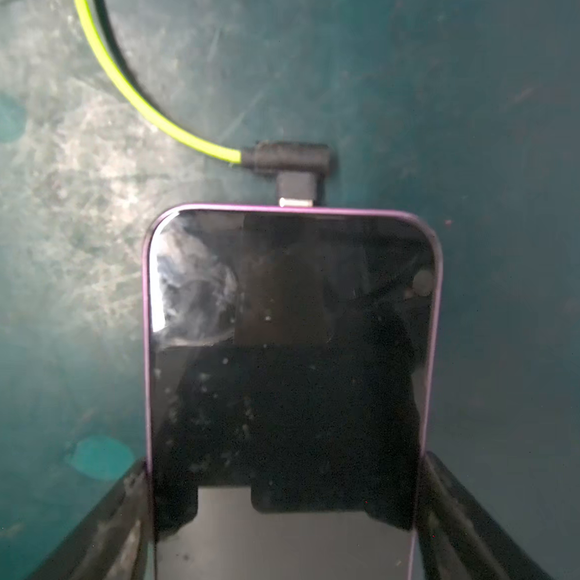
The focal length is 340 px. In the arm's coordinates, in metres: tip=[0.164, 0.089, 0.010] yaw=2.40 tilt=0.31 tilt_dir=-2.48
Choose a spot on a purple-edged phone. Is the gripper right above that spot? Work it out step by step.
Purple-edged phone: at (291, 305)
Going straight down, the gripper lands at: (277, 477)
Offset right in the image: about 0.002 m
Offset up in the image: about 0.049 m
Image right, in the arm's axes = (cos(yaw), sin(yaw)) = (cos(2.40), sin(2.40)) = (-0.737, 0.675)
Image up, in the arm's axes = (-sin(yaw), cos(yaw)) = (-0.675, -0.737)
Move = offset right * image right + offset up * image up = 0.002 * (-0.737, 0.675) + 0.049 * (-0.675, -0.737) = (-0.035, -0.035) m
New position = tip + move = (0.164, 0.089) + (-0.035, -0.035) = (0.129, 0.054) m
Length of the move = sqrt((-0.035)^2 + (-0.035)^2) = 0.049 m
Lined up (within 0.02 m)? 0.049 >= 0.02, so no
